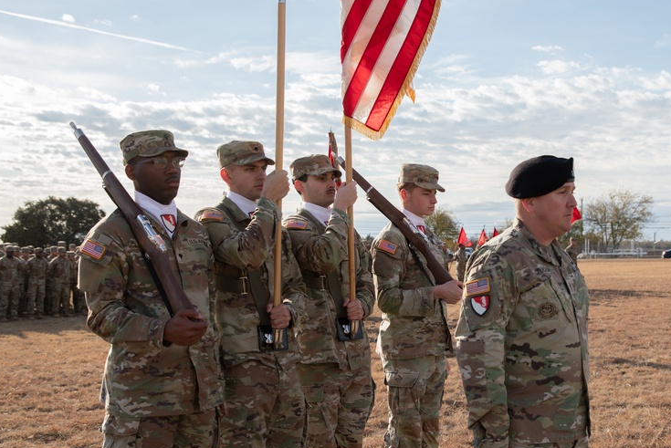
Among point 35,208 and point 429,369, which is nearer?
point 429,369

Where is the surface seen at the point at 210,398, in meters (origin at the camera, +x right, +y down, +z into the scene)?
(-0.66, 0.92, 3.38)

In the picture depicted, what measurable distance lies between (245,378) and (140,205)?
114cm

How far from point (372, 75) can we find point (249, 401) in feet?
8.28

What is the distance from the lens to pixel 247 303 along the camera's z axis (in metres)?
3.81

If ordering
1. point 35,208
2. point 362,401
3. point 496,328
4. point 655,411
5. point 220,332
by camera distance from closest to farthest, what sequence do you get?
point 496,328 < point 220,332 < point 362,401 < point 655,411 < point 35,208

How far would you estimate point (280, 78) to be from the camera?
3989 millimetres

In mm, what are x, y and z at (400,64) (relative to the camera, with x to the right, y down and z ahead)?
(496, -1223, 4879)

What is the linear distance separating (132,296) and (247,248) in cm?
66

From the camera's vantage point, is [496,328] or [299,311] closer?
[496,328]

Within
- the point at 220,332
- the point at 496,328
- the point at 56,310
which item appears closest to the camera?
the point at 496,328

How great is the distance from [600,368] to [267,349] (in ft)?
24.2

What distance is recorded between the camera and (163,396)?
326 centimetres

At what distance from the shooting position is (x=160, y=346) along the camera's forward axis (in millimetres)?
3088

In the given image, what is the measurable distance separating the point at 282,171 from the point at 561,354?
190 cm

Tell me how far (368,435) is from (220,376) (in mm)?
3344

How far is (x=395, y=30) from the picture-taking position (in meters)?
4.87

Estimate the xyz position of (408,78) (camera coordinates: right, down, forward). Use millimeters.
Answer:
(566, -1124, 4937)

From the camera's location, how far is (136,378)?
127 inches

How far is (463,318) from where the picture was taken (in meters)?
3.15

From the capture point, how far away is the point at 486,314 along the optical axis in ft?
9.93

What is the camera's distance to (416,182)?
199 inches
